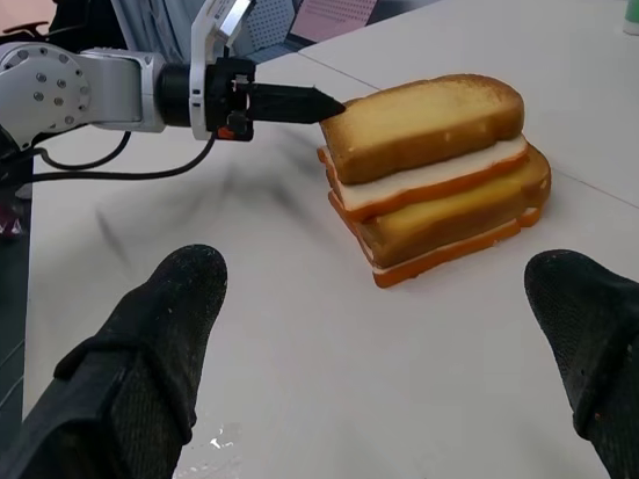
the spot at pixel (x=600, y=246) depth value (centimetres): 26.8
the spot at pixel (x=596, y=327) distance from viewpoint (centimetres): 7.4
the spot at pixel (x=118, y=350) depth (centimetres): 6.6
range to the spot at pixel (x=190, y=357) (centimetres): 8.1
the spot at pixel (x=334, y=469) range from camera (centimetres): 19.7
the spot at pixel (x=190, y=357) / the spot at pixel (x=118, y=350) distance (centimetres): 1.7
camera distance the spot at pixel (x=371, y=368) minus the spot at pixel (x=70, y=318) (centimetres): -7.5
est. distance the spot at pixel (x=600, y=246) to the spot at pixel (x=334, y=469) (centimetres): 20.0
